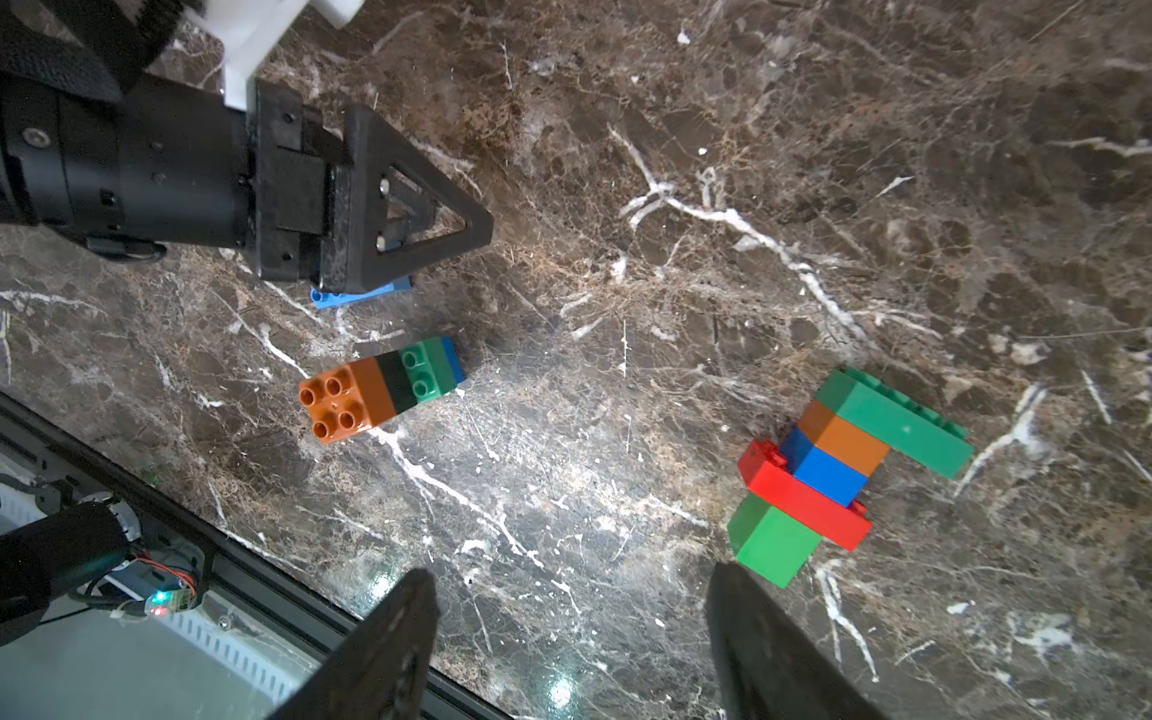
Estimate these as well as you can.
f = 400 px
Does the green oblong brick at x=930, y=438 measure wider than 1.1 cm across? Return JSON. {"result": true}
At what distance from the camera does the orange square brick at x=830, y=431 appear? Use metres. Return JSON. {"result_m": 0.214}
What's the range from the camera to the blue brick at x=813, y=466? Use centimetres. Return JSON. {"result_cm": 21.8}
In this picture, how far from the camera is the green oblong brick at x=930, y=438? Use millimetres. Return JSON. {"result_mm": 204}
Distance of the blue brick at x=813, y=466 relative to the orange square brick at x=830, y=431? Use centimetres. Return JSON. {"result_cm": 2.0}
